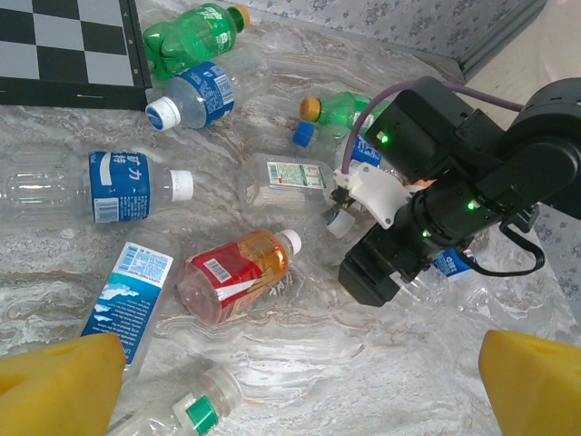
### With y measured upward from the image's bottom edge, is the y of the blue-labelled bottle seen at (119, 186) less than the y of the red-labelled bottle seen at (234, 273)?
no

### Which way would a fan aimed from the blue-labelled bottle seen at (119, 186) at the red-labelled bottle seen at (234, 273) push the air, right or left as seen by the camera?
right

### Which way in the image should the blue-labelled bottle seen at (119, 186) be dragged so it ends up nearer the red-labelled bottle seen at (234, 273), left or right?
right

